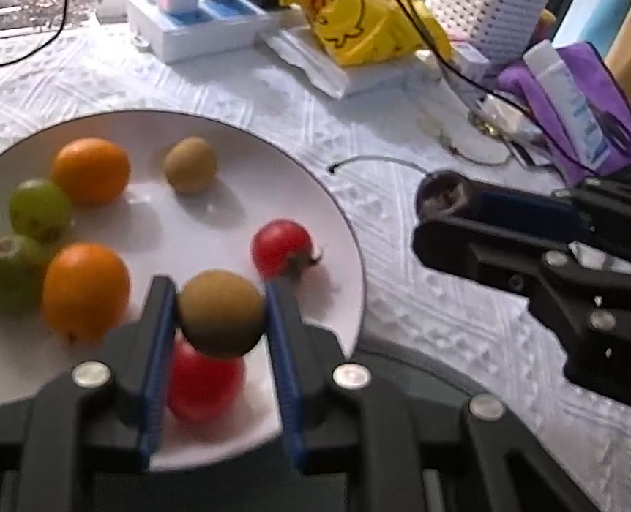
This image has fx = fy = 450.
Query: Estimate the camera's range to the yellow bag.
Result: Around 29.2cm.
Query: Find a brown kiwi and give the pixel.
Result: (x=221, y=312)
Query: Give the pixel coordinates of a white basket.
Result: (x=488, y=1)
